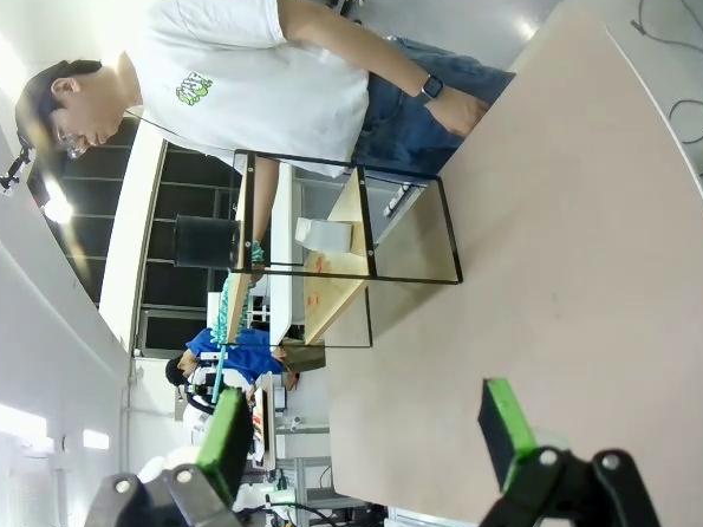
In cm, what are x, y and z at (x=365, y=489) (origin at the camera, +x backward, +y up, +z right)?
(-94.1, -55.6, 3.7)

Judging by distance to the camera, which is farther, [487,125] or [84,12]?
[84,12]

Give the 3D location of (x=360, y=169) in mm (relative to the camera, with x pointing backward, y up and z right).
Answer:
(-671, 151, 15)

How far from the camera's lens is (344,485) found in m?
1.09

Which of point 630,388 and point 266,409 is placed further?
point 266,409

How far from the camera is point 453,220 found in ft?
2.26

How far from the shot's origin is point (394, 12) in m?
3.02

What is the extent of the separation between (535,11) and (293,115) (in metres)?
1.48

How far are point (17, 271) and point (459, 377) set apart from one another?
276.3 centimetres

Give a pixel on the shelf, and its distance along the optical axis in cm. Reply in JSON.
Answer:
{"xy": [353, 236], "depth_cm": 66.2}

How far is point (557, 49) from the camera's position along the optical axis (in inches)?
17.75

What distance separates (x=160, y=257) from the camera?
547.7 centimetres

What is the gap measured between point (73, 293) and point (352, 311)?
10.560 ft

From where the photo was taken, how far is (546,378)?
1.496ft

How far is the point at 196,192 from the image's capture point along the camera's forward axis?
5.80 m

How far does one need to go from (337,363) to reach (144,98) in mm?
877

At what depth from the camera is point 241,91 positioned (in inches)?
27.72
